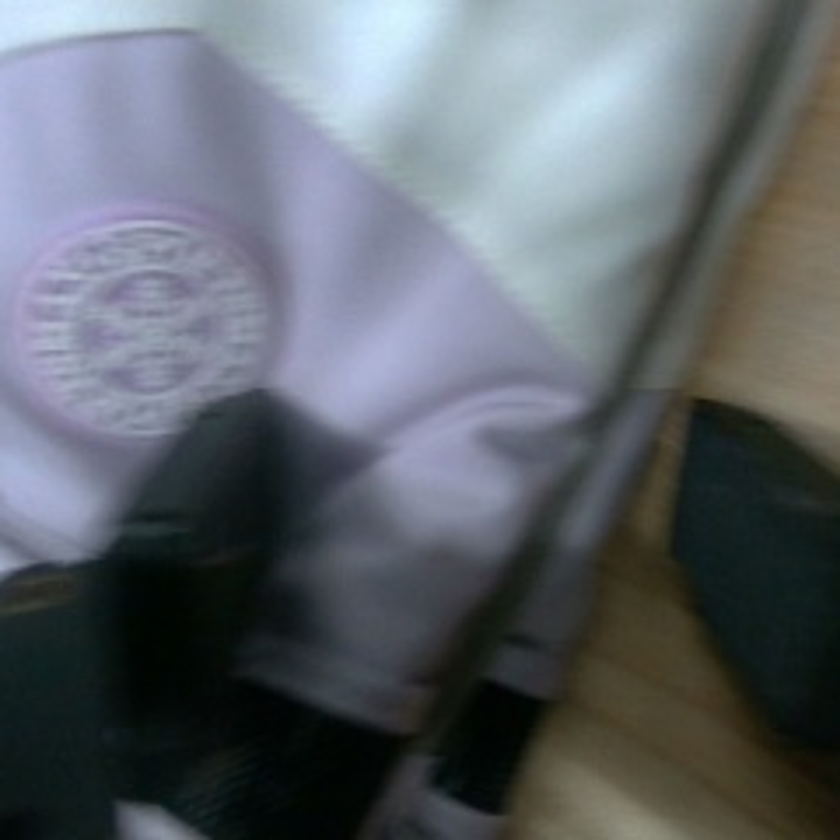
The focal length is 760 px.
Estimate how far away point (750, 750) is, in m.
0.097
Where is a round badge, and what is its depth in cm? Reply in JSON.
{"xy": [145, 323], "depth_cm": 10.6}
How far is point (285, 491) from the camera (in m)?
0.097
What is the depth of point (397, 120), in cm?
10.3
